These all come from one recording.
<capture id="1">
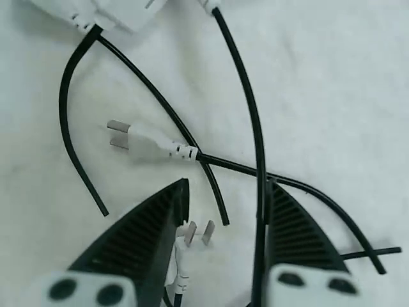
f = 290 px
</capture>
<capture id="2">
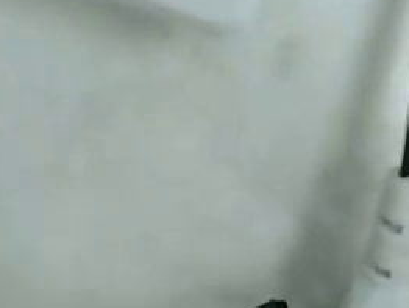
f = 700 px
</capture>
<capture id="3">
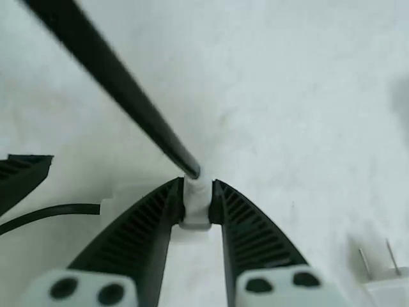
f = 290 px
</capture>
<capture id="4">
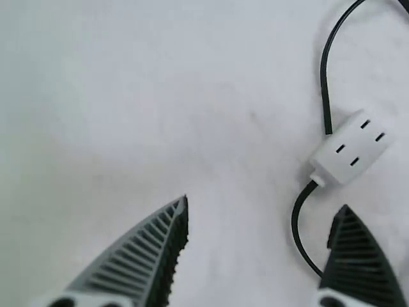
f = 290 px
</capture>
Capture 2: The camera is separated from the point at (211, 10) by 9.0 cm.
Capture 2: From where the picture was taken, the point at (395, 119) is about 10.7 cm away.
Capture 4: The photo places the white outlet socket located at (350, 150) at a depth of 20.0 cm.
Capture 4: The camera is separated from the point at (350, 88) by 20.3 cm.
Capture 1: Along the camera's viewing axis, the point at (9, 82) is 17.9 cm out.
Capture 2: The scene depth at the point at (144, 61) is 11.1 cm.
